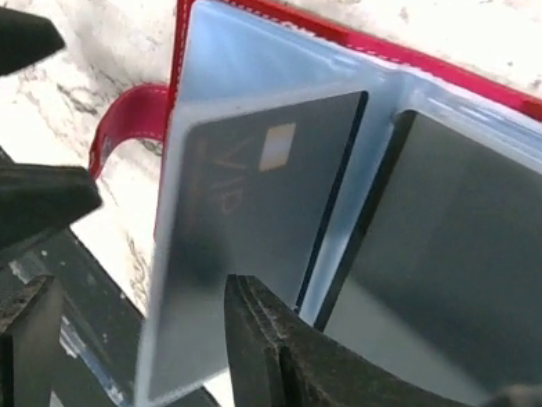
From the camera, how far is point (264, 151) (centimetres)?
Approx. 13.6 centimetres.

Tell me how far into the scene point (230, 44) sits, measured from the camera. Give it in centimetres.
Approx. 17.1 centimetres.

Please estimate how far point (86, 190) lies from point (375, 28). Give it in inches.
Approx. 3.2 inches.

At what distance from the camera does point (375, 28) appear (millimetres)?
Approx. 155 millimetres.

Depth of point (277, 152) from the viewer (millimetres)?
Approx. 138 millimetres.

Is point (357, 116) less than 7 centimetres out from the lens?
No.

